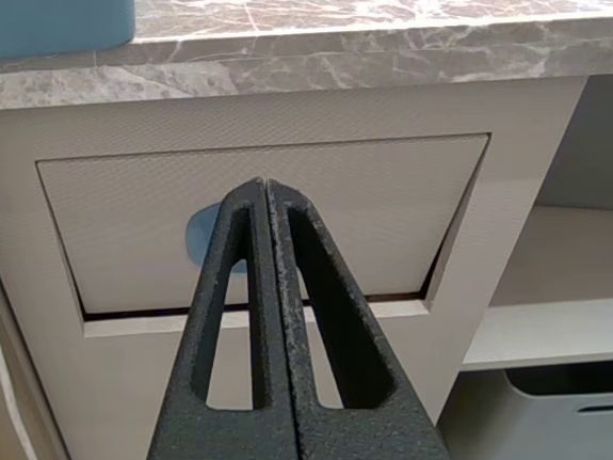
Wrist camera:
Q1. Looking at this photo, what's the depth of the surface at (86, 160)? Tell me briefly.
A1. Around 44.0 centimeters.

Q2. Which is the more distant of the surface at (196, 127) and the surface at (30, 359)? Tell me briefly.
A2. The surface at (30, 359) is further.

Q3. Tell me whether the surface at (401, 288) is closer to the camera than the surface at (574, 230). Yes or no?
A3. yes

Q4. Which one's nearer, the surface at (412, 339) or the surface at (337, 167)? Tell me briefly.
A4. The nearer one is the surface at (337, 167).

